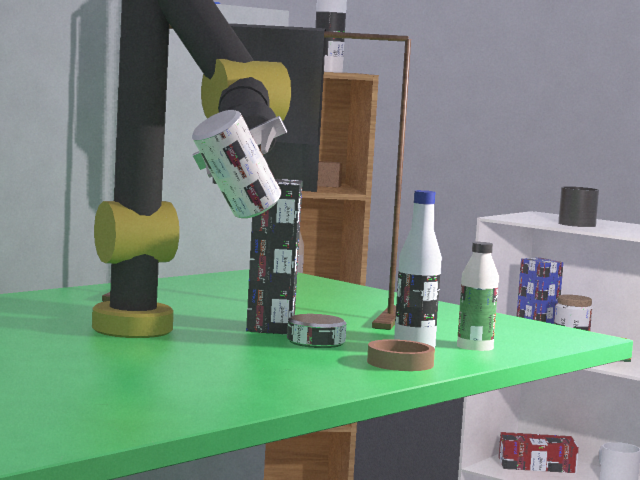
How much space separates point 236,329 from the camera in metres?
2.04

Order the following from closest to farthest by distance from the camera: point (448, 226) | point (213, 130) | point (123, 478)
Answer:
point (213, 130) < point (123, 478) < point (448, 226)

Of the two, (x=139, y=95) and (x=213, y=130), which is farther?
(x=139, y=95)

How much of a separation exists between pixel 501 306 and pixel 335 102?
2.472 feet

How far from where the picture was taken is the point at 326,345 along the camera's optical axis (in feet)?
6.37

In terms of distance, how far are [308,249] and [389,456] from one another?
923 millimetres

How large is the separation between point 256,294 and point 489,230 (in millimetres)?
1171

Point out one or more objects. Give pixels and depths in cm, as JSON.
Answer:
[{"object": "bottle", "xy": [419, 276], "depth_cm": 192.1}]

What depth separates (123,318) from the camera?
76.01 inches

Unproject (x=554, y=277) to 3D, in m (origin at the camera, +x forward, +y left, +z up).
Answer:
(3.075, -0.529, -0.085)

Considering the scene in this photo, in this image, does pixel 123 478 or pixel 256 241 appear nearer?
pixel 256 241

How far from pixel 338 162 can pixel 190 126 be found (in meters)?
1.06

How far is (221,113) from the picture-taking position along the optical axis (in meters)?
1.67

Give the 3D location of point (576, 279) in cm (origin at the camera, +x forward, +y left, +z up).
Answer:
(320.3, -60.3, -9.3)

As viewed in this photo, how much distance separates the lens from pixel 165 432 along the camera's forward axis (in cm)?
146.6

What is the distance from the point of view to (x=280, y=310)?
79.57 inches

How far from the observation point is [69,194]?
7.531 feet

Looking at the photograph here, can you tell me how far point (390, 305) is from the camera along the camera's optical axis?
7.143ft
